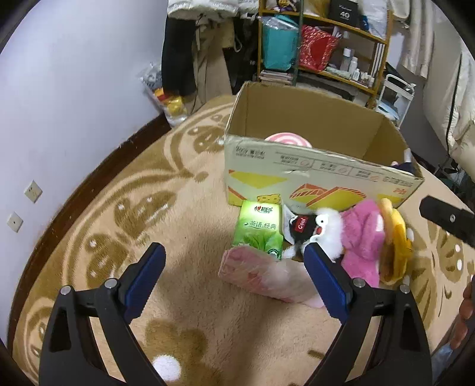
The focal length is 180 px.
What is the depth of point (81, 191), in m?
0.761
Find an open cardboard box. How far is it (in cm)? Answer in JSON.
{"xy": [321, 184], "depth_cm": 17.6}
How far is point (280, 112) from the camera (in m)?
0.259
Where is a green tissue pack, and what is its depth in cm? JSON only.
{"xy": [260, 229], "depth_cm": 19.1}
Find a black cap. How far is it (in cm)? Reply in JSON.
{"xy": [309, 227], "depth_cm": 18.2}
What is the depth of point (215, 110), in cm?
44.1
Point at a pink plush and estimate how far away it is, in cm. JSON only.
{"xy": [362, 237], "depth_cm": 14.0}
